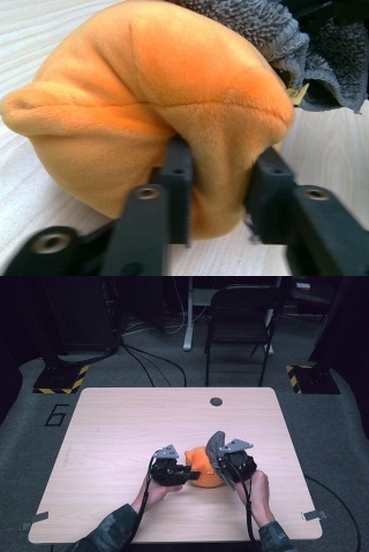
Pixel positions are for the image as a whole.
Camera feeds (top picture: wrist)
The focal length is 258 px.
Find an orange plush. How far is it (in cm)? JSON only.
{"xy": [145, 99], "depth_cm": 8.9}
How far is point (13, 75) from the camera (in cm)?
18.9
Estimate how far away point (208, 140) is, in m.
0.083
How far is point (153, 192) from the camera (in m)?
0.067
